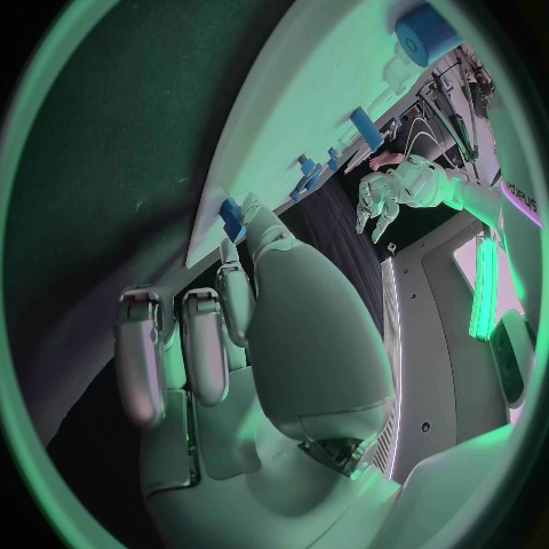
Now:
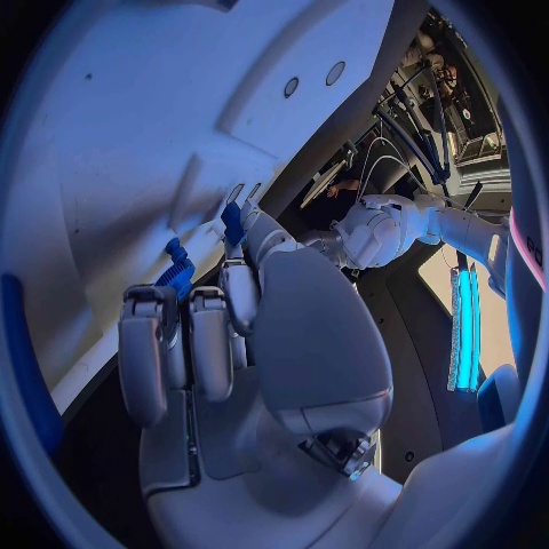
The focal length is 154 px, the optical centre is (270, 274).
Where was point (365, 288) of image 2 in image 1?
[400, 264]
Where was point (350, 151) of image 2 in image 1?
[394, 123]
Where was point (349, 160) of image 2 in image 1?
[393, 132]
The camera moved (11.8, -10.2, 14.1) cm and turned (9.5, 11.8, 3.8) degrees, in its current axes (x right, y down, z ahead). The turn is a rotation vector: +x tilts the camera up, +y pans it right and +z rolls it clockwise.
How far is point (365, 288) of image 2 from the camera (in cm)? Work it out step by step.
In image 1: (400, 264)
Lens distortion: too large to triangulate
Depth ≈ 249.5 cm
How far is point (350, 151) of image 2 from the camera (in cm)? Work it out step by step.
In image 1: (394, 123)
Lens distortion: too large to triangulate
Depth ≈ 94.6 cm
